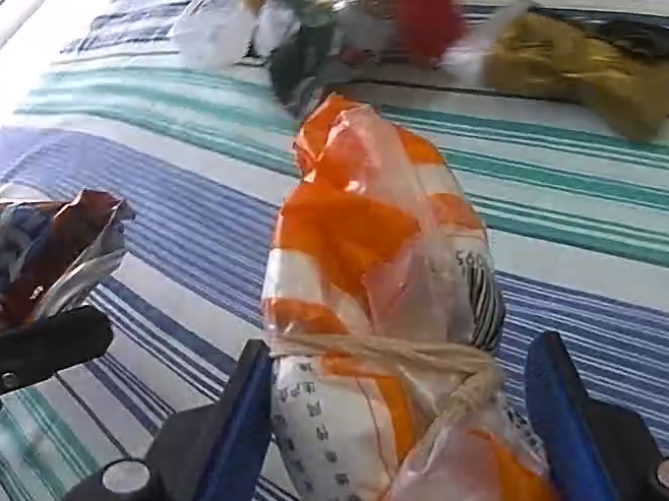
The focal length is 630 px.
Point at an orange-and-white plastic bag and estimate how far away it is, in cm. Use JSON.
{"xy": [406, 449], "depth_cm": 10.2}
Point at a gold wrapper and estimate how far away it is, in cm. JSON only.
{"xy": [541, 55], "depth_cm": 22.3}
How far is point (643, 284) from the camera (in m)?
0.182
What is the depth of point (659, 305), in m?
0.176
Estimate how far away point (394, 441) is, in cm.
10.2
